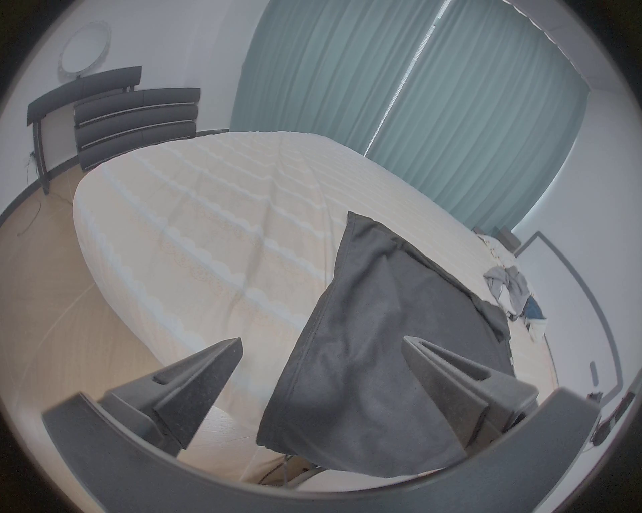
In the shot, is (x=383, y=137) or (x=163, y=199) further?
(x=383, y=137)

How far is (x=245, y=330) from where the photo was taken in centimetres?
14.9

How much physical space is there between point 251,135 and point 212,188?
1.388ft

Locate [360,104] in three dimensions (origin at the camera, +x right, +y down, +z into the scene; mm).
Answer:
(371, -1390, 1237)

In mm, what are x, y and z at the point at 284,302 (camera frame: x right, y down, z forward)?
(-39, 51, 184)

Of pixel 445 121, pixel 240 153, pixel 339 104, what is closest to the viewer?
pixel 240 153

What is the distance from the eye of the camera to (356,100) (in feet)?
4.026

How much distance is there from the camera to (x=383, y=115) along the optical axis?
1.223 meters

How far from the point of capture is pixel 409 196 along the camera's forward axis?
81.2cm

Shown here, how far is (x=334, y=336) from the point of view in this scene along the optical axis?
0.174 metres

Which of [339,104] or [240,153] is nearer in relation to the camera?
[240,153]

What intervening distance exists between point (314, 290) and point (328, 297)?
19 millimetres

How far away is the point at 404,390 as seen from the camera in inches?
6.08

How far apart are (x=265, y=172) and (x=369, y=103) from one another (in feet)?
5.109

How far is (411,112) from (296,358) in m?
1.834

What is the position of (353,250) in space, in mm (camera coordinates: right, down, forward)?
(56, -9, 284)

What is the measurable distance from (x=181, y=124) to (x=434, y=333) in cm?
227.4

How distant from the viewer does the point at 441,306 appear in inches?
11.01

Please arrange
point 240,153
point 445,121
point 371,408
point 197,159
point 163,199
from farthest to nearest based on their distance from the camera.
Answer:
point 445,121
point 240,153
point 197,159
point 163,199
point 371,408

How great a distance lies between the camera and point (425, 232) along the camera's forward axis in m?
0.517

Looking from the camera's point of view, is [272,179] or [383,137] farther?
[383,137]

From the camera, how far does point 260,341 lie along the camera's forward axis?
0.486 ft

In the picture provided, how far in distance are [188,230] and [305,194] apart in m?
0.244
